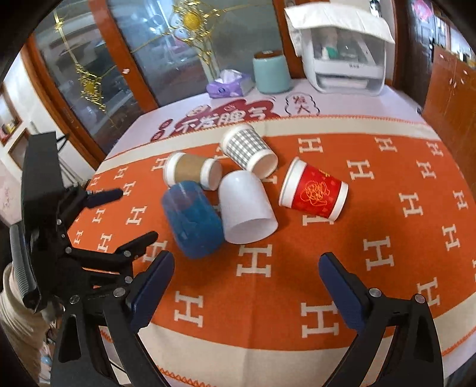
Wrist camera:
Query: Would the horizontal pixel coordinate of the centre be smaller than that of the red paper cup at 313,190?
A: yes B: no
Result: A
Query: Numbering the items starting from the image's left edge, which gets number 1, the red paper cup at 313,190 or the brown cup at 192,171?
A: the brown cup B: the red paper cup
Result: A
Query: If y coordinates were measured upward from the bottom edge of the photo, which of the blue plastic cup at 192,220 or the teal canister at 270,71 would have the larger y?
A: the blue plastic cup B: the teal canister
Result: B
